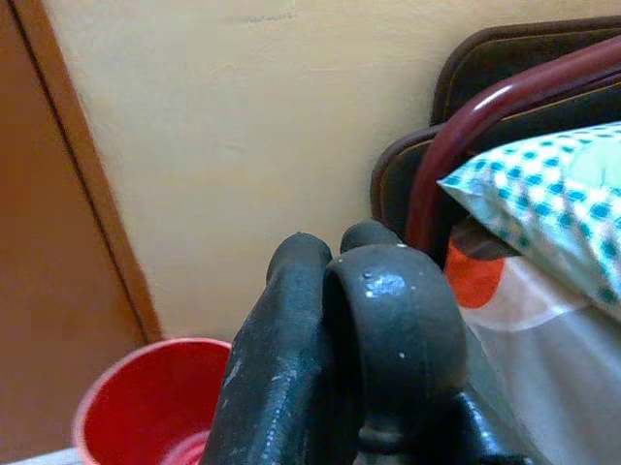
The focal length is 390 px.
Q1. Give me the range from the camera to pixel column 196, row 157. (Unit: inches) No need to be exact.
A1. It's about 23 in away.

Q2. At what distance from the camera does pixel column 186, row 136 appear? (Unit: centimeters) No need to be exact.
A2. It's roughly 57 cm from the lens.

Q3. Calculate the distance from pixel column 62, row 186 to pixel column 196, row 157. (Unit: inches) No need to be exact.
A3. It comes to 8 in.

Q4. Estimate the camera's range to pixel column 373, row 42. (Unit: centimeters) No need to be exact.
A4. About 55 cm.

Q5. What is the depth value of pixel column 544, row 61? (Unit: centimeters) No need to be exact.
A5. Approximately 59 cm.

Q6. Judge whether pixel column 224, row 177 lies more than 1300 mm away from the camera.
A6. No.

